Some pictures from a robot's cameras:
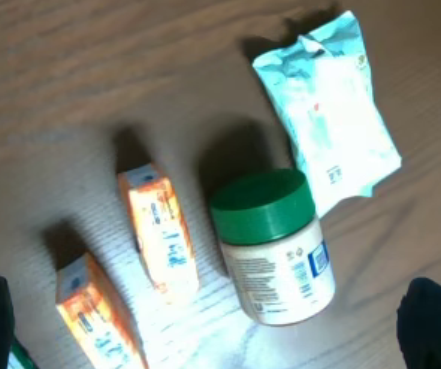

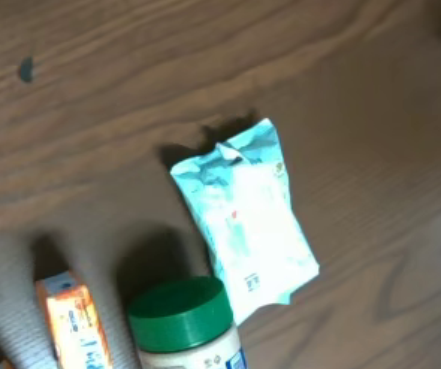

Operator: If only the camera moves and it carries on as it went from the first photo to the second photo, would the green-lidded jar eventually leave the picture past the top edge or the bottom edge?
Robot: the bottom edge
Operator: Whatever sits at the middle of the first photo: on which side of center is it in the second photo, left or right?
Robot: left
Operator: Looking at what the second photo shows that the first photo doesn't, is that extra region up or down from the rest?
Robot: up
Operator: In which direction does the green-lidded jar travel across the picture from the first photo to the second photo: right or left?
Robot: left
